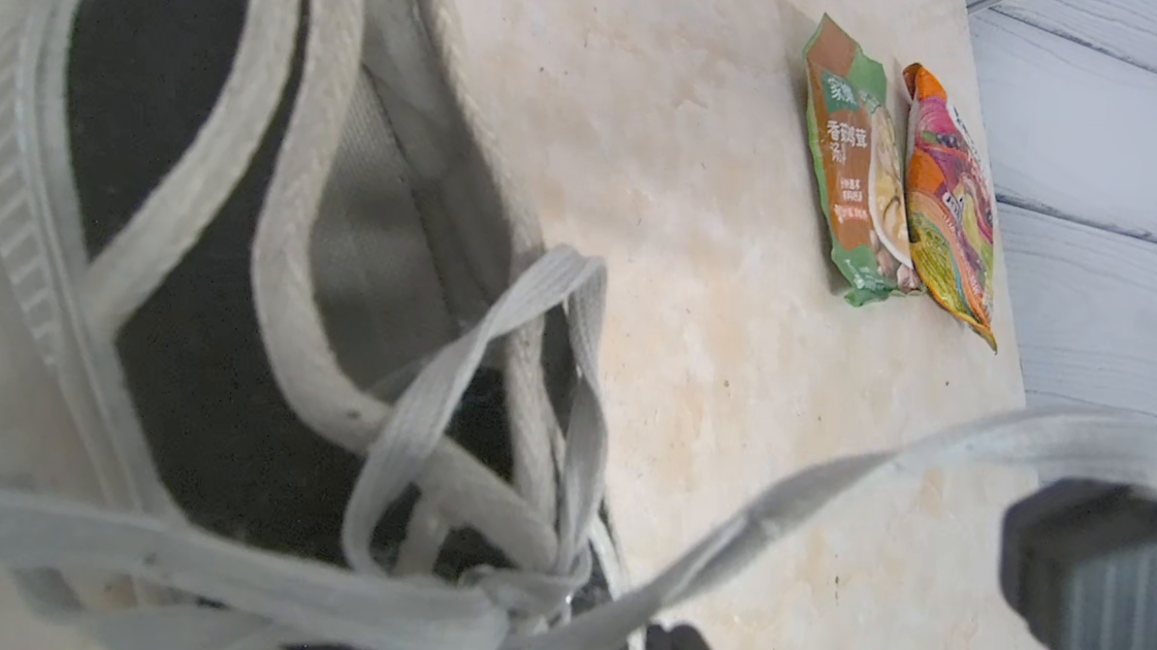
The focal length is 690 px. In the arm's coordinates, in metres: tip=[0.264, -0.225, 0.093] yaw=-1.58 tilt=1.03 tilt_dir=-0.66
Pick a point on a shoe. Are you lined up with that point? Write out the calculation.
Shoe: at (315, 327)
Going straight down, the gripper lands at: (537, 643)
Offset right in the image ≈ -0.031 m
Offset up in the image ≈ 0.039 m
Image right, in the arm's axes = (cos(yaw), sin(yaw)) = (cos(-1.58), sin(-1.58)) = (-0.009, -1.000)
Image up, in the arm's axes = (-sin(yaw), cos(yaw)) = (1.000, -0.009)
Move = offset right × image right + offset up × image up = -0.031 × (-0.009, -1.000) + 0.039 × (1.000, -0.009) = (0.039, 0.031) m
New position = tip + move = (0.264, -0.225) + (0.039, 0.031) = (0.303, -0.194) m
Distance to move = √(0.039² + 0.031²) = 0.050 m
Lined up (within 0.02 m)? 0.050 ≥ 0.02, so no
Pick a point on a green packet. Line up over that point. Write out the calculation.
Green packet: at (852, 125)
Going straight down, the gripper lands at: (537, 643)
Offset right in the image ≈ 0.300 m
Offset up in the image ≈ 0.193 m
Image right, in the arm's axes = (cos(yaw), sin(yaw)) = (cos(-1.58), sin(-1.58)) = (-0.009, -1.000)
Image up, in the arm's axes = (-sin(yaw), cos(yaw)) = (1.000, -0.009)
Move = offset right × image right + offset up × image up = 0.300 × (-0.009, -1.000) + 0.193 × (1.000, -0.009) = (0.190, -0.302) m
New position = tip + move = (0.264, -0.225) + (0.190, -0.302) = (0.454, -0.527) m
Distance to move = √(0.190² + (-0.302)²) = 0.357 m
Lined up to begin with (within 0.02 m)? 0.357 ≥ 0.02, so no
